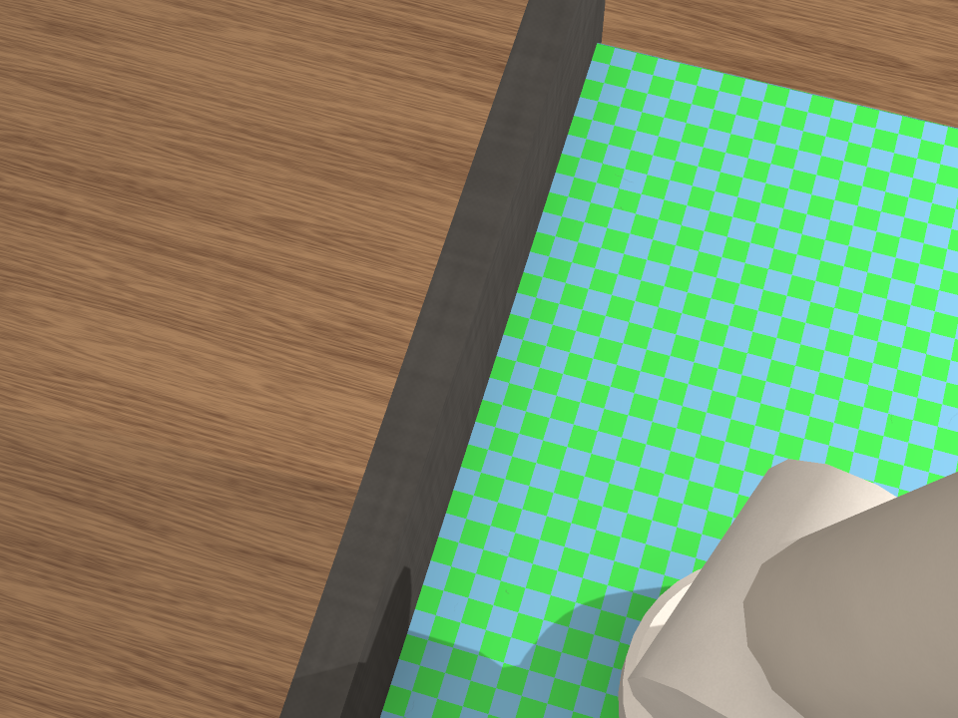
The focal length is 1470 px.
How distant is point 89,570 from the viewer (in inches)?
62.24

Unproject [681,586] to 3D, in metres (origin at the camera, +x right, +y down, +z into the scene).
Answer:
(0.081, 0.091, 0.587)

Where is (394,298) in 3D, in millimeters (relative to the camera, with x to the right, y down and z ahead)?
(-97, -70, 1699)

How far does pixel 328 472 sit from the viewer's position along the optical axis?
1618mm

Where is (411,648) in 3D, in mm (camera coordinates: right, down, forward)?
(-28, 121, 614)

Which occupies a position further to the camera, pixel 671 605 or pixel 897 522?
pixel 671 605

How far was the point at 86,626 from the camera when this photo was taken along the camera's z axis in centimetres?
155.7

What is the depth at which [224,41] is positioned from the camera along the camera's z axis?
6.042 ft

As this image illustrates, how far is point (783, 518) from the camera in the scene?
1.544ft

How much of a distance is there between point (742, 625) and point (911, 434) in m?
0.227

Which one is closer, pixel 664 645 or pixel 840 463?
pixel 664 645

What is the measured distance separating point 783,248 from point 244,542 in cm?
102.0

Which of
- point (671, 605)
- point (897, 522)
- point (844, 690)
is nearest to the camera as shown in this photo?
point (897, 522)

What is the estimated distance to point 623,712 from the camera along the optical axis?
0.578 meters

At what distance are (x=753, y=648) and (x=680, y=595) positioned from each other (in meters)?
0.141

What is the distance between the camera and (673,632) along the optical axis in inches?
18.45

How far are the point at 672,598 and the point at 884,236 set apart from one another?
21.3 cm

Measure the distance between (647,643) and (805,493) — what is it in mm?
132

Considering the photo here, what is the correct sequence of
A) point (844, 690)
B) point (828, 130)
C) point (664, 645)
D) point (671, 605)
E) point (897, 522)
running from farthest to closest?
point (828, 130) → point (671, 605) → point (664, 645) → point (844, 690) → point (897, 522)

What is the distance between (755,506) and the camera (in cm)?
48.6

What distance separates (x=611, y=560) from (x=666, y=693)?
16.5 centimetres

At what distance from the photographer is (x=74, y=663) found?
1543mm

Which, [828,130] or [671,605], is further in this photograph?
[828,130]
